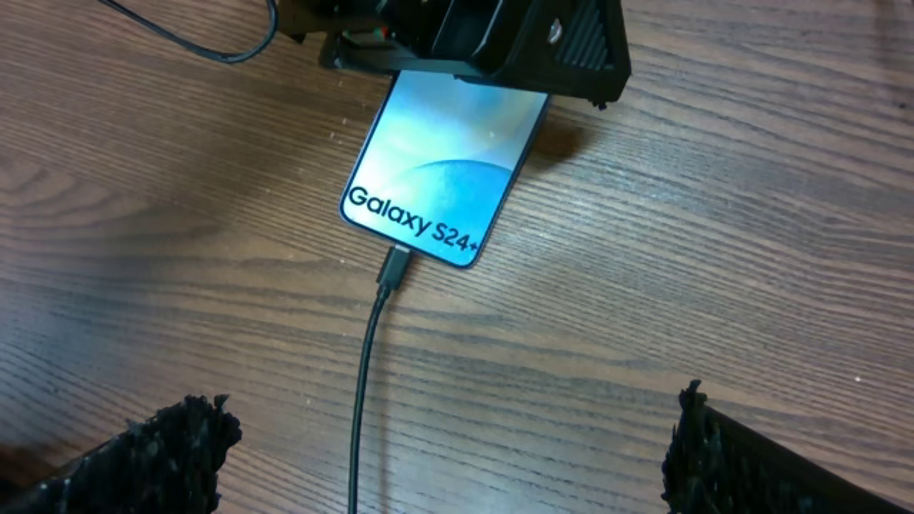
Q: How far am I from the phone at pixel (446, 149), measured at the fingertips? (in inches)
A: About 6.7 in
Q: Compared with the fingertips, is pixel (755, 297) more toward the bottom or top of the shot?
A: Top
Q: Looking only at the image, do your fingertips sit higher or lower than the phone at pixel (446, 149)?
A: Lower
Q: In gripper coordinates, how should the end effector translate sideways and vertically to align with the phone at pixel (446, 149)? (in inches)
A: Left: 0.2 in, up: 0.8 in
